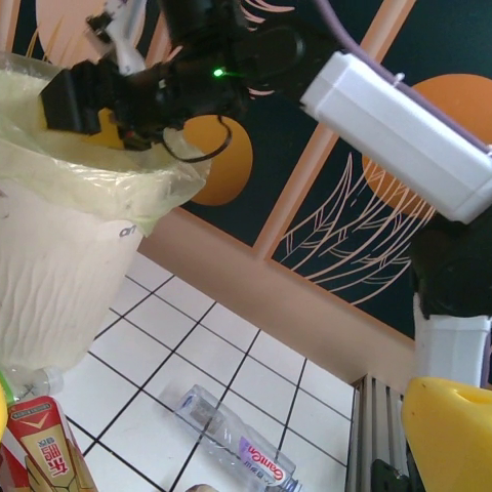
To get closer to the purple-labelled bottle at [241, 441], which way should the gripper slide sideways in the camera's view, right or left?

right

With the gripper at the image centre, which of its sides is less likely to bump the bin at [5, 256], left or right?

right

From the camera's view, to sweep the purple-labelled bottle at [241, 441] away from the gripper, do you sweep to the left?

no

